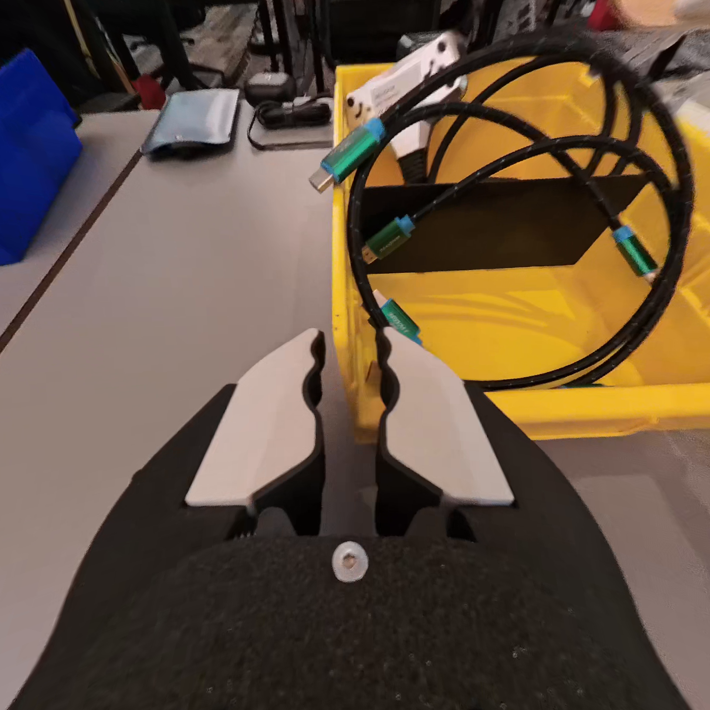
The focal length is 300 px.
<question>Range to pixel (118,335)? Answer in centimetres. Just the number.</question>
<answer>23.5</answer>
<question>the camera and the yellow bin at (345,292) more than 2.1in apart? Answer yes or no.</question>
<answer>yes</answer>
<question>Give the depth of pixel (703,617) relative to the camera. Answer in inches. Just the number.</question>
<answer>5.4</answer>
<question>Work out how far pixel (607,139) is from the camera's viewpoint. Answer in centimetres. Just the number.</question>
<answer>16.3</answer>
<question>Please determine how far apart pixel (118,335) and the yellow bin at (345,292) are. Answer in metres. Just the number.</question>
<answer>0.219</answer>
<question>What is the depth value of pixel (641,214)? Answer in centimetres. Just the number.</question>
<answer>20.0</answer>
